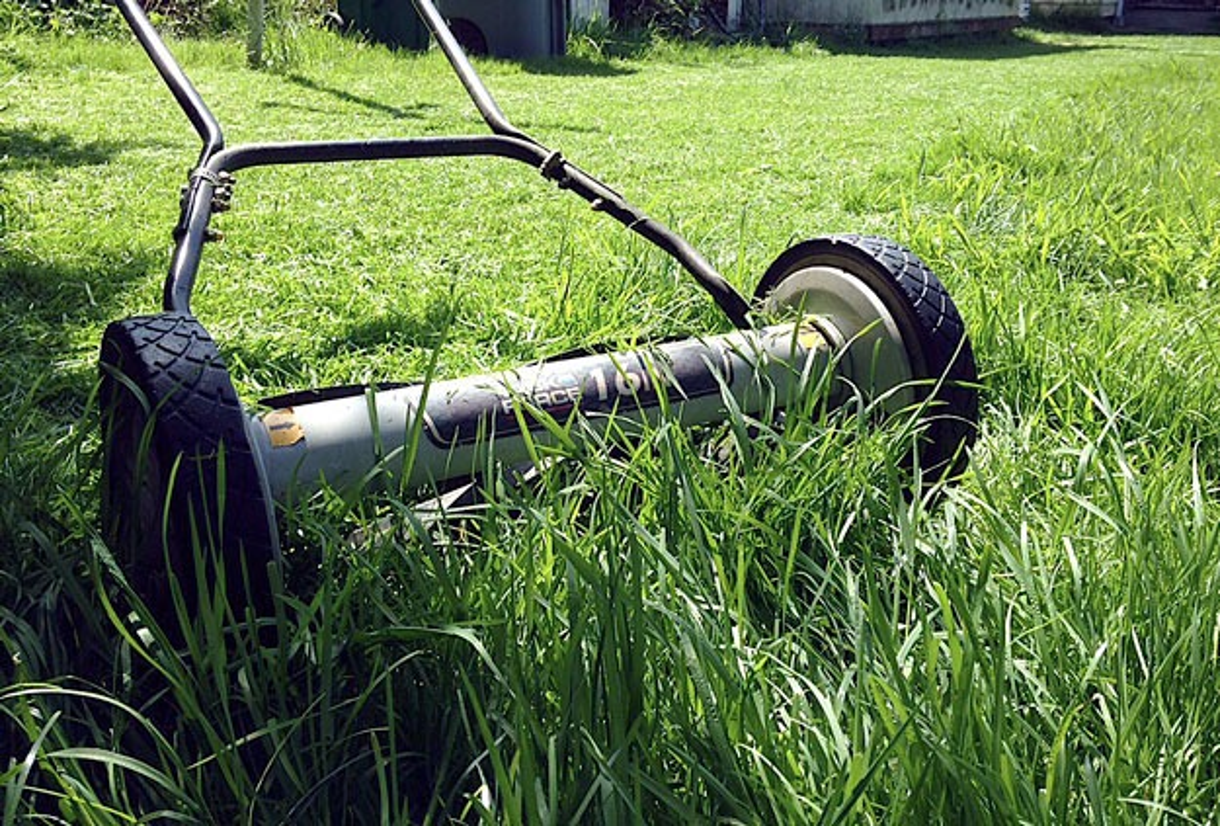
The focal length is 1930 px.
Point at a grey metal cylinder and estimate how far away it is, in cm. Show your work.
Pixel: (522, 413)
Edges: (258, 459), (832, 354)
Apparent span = √((832 − 258)² + (459 − 354)²) = 584 px
Actual span ≈ 40.2 cm
Distance from the camera = focal length × actual span ÷ apparent span = 1930 × 40.2 ÷ 584 = 132.9 cm
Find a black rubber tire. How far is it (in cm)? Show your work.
Pixel: (178, 465)
Edges: (143, 317), (237, 610)
Apparent span = √((237 − 143)² + (610 − 317)²) = 308 px
Actual span ≈ 18.4 cm
Distance from the camera = focal length × actual span ÷ apparent span = 1930 × 18.4 ÷ 308 = 115.3 cm
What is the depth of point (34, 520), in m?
1.322
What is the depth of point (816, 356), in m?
1.446
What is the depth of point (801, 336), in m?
1.457
